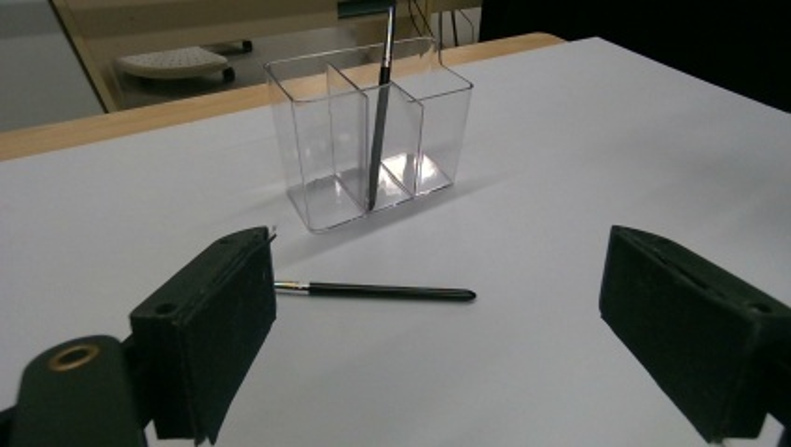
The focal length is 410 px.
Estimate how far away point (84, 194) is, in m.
0.31
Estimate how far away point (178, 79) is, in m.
1.77
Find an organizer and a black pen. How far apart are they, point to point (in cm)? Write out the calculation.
Organizer: at (430, 99), depth ≈ 26.1 cm
Black pen: at (318, 289), depth ≈ 24.7 cm
Gap in the image plane ≈ 13.9 cm
Depth gap = 26.1 - 24.7 = 1.4 cm
Total distance = √(gap in the image plane² + depth gap²) = √(13.9² + 1.4²) = 14.0 cm
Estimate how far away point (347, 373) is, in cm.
21.2
